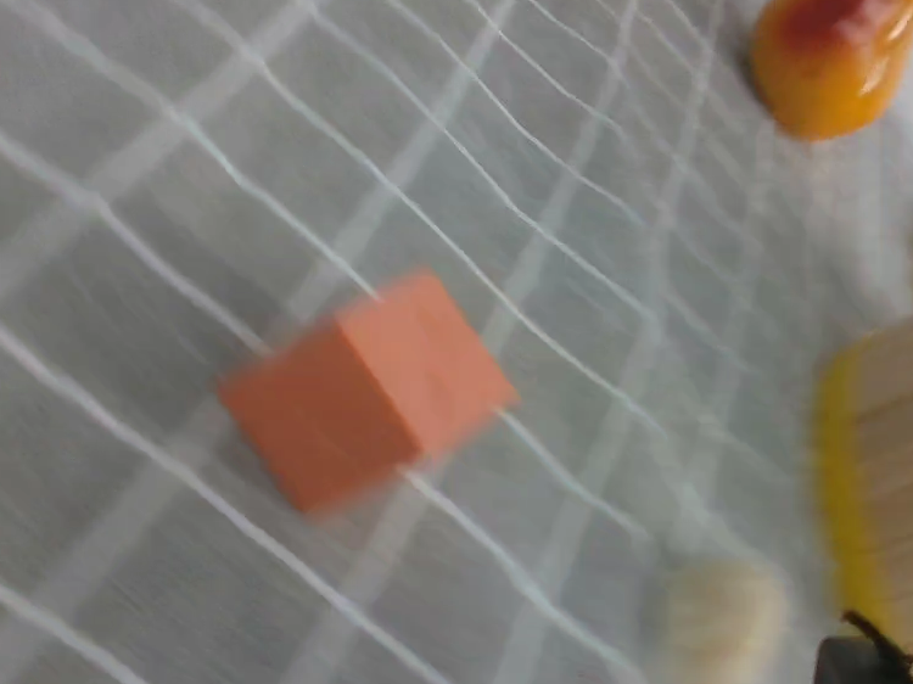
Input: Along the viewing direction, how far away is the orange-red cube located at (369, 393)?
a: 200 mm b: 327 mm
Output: a
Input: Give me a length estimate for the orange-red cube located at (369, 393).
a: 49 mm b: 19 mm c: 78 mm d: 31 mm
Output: a
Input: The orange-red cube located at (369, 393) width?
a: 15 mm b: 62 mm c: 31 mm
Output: c
